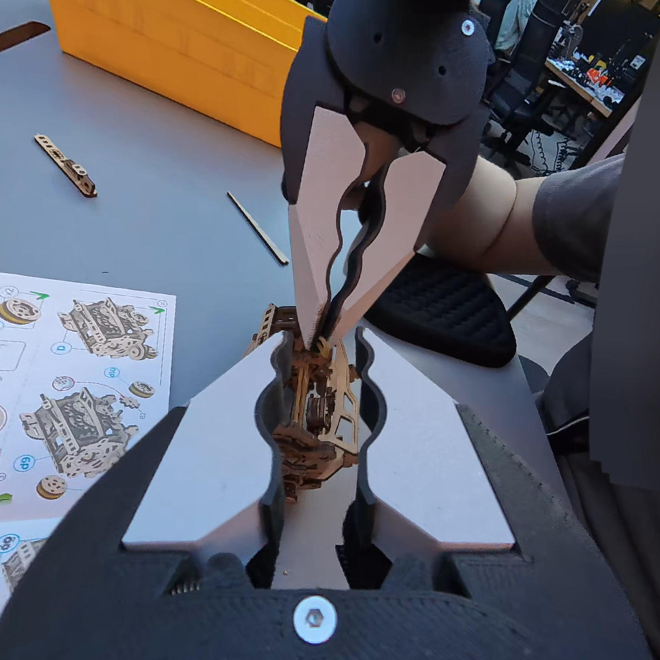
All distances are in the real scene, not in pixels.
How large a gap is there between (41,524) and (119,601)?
0.151m

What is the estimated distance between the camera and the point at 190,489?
0.228 ft

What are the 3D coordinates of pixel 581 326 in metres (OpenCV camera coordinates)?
(1.486, 0.002, 2.184)

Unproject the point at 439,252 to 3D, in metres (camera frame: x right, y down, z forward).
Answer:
(0.125, -0.084, 0.428)

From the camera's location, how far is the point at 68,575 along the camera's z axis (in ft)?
0.180

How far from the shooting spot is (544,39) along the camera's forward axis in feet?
9.359

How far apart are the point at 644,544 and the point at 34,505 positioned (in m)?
0.369

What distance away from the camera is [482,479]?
0.235 ft

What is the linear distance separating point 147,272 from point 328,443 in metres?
0.201

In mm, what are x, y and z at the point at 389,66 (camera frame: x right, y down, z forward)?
(24, -107, 163)

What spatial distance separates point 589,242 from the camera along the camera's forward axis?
0.350 m

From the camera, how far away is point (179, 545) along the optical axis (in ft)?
0.195

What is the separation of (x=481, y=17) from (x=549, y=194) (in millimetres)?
249

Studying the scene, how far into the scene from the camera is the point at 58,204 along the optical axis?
0.288 metres

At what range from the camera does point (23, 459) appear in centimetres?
16.7

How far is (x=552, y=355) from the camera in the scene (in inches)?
72.52

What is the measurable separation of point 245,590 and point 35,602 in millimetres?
32

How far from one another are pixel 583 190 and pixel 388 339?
0.731ft
